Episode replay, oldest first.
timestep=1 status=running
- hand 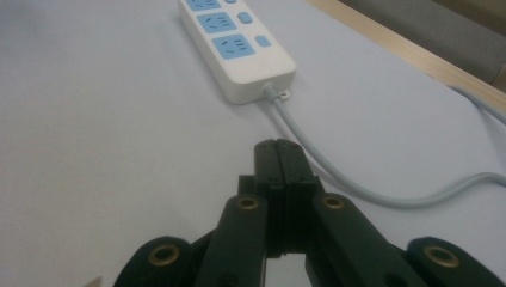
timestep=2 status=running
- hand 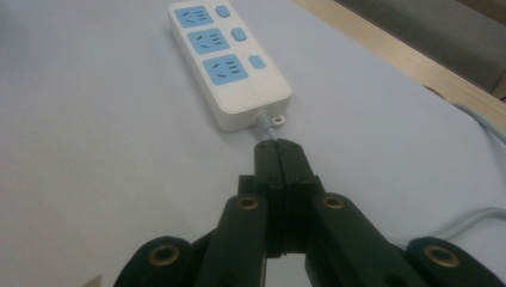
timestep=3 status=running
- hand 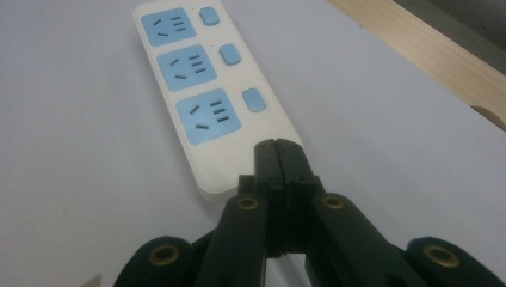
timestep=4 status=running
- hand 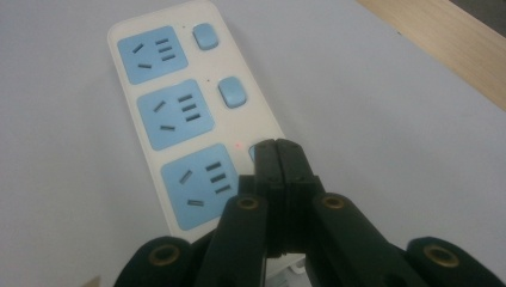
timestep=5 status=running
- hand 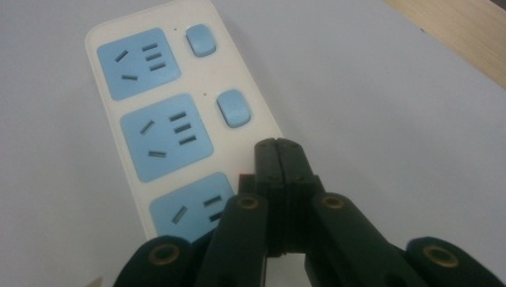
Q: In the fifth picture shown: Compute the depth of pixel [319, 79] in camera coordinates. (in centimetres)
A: Approx. 16.5 centimeters.
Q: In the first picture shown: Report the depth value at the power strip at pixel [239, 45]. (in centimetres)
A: Approx. 25.6 centimeters.
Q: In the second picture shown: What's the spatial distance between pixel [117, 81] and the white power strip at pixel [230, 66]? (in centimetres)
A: Approx. 11.3 centimeters.
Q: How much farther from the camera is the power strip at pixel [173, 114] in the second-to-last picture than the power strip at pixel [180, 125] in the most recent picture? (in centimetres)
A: 2.0 centimeters.
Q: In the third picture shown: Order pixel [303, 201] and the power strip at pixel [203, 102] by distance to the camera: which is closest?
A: Pixel [303, 201].
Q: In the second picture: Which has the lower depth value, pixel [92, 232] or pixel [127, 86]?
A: Pixel [92, 232].
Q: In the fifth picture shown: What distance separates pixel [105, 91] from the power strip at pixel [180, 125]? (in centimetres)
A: Approx. 4.1 centimeters.
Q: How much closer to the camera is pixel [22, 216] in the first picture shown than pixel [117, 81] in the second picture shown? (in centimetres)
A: 8.2 centimeters.
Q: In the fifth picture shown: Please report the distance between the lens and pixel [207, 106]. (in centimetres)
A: Approx. 12.3 centimeters.
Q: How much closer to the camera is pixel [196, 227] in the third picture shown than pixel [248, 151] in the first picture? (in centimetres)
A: 5.6 centimeters.
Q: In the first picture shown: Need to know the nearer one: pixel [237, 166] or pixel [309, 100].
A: Pixel [237, 166].
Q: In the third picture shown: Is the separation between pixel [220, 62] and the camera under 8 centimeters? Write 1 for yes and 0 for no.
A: 0
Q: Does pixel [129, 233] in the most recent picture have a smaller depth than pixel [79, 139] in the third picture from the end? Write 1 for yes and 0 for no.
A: 1
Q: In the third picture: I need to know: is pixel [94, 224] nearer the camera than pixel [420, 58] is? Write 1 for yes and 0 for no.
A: 1
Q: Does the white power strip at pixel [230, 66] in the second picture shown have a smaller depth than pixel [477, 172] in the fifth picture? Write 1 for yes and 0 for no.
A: 0
